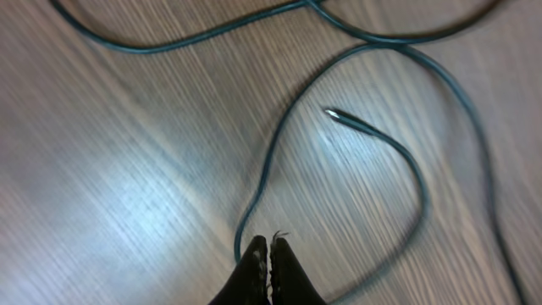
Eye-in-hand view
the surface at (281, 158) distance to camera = 196 mm
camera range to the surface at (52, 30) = 179 mm
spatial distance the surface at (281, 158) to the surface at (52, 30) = 174 mm
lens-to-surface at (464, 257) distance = 212 mm
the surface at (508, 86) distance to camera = 181 mm
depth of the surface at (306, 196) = 202 mm
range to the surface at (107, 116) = 192 mm
